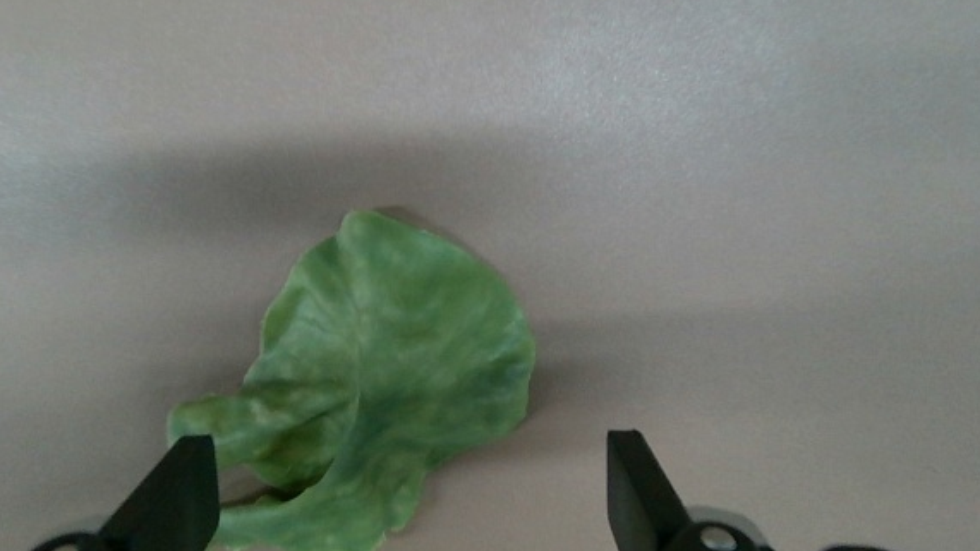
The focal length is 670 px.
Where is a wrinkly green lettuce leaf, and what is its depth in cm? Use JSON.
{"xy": [393, 364], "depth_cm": 20.9}
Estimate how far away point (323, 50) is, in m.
0.209
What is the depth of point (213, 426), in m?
0.203
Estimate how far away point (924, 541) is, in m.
0.220
